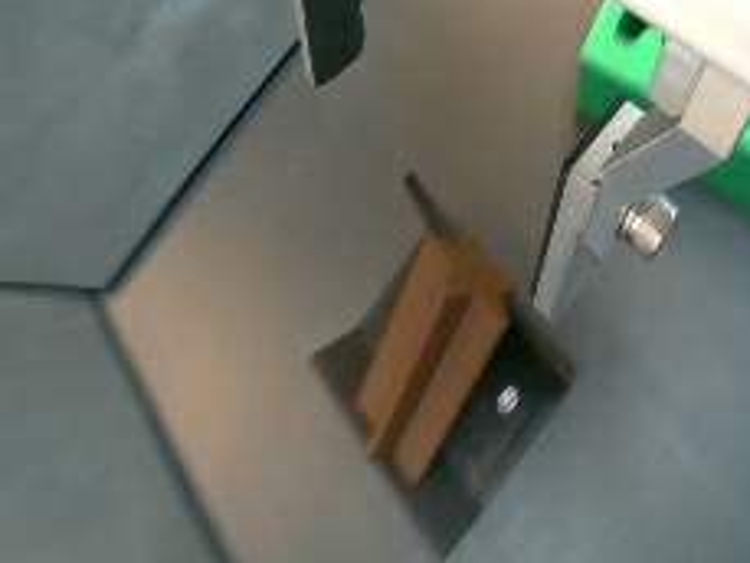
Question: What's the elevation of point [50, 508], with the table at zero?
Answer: 2 inches

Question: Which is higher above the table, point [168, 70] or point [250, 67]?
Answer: point [168, 70]

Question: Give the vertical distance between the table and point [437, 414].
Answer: 2 inches

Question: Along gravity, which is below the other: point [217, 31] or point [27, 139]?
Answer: point [217, 31]

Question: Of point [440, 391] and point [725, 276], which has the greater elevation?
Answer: point [440, 391]

